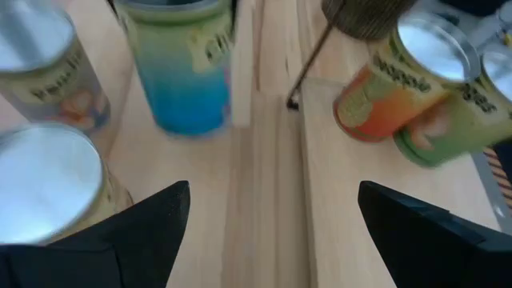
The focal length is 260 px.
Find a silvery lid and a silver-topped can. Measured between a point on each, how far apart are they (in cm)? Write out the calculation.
Silvery lid: pixel (440, 48), depth: about 19.6 cm
Silver-topped can: pixel (50, 87), depth: about 18.1 cm
Gap in the image plane: about 28.9 cm
Depth gap = 19.6 - 18.1 = 1.5 cm
Total distance = sqrt(gap in the image plane^2 + depth gap^2) = sqrt(28.9^2 + 1.5^2) = 28.9 cm
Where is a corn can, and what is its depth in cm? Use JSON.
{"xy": [466, 123], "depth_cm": 21.2}
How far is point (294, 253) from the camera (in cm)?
24.1
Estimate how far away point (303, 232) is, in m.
0.251
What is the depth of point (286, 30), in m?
0.379
